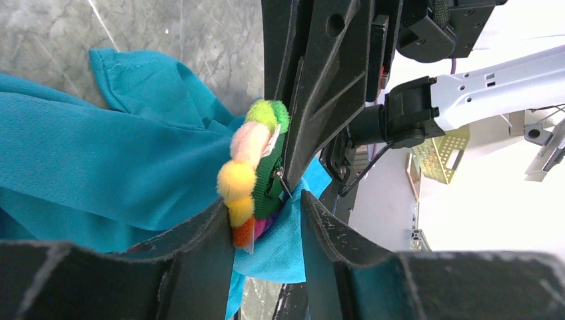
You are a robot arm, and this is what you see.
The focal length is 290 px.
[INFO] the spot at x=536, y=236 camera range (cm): 154.6
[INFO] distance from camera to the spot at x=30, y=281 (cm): 3.1
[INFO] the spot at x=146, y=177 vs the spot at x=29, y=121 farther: spot at x=146, y=177
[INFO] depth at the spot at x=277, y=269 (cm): 16.2
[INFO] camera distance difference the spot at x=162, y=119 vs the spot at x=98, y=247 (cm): 4.5
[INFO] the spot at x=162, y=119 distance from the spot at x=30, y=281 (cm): 18.8
